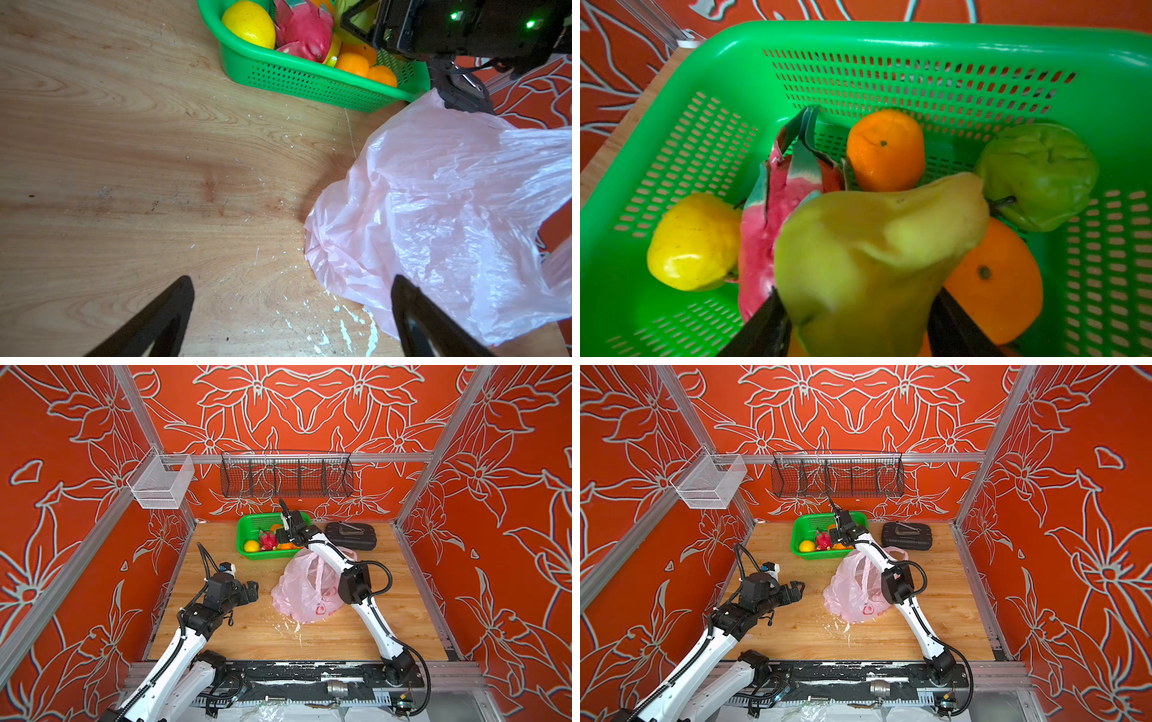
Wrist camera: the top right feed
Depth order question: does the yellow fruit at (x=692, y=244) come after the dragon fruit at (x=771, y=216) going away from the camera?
Yes.
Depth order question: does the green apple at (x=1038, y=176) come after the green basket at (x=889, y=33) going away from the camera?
No.
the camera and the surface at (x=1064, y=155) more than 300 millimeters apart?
No.
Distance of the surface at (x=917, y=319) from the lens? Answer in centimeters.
7.6 centimeters.
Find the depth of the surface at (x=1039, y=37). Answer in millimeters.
118 millimeters from the camera.
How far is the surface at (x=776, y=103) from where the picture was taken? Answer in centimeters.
Around 24.8 centimeters.
